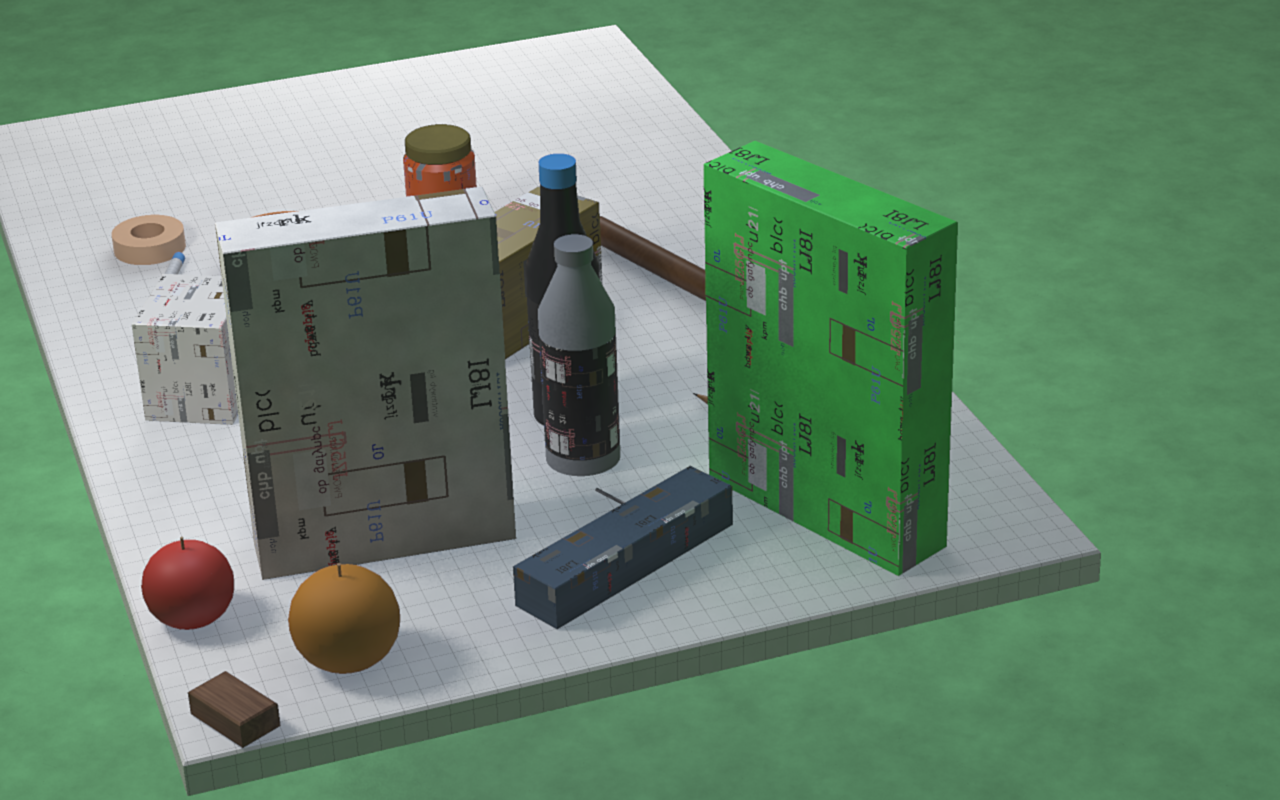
Question: Say which is more distant from the camera: the spot at pixel x=318, y=262 or the box at x=185, y=352.
Answer: the box at x=185, y=352

Question: Please give distance of the box at x=185, y=352 from the spot at pixel x=363, y=511.
Answer: 0.27 m

Question: Please report the distance between the lens and the bottle at x=578, y=365.
Answer: 2.10 m

